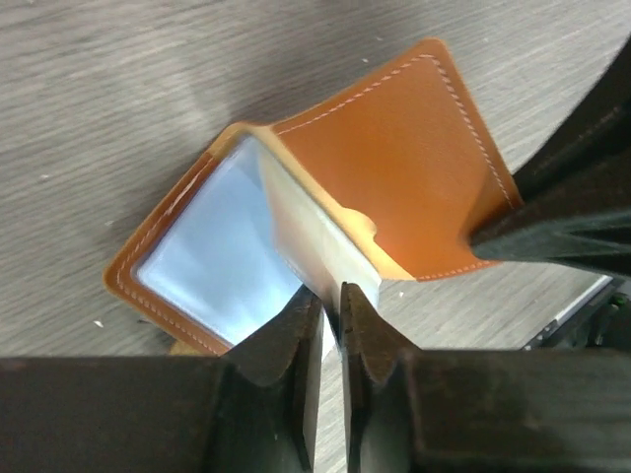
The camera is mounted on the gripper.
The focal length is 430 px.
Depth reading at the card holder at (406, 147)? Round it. ~13 cm.
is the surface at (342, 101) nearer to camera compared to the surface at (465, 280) Yes.
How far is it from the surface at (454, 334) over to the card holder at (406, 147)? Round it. ~17 cm.
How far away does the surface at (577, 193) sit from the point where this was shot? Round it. ~11 cm.
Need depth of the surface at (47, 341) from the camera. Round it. ~15 cm.
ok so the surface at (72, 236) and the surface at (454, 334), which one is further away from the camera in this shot The surface at (454, 334).
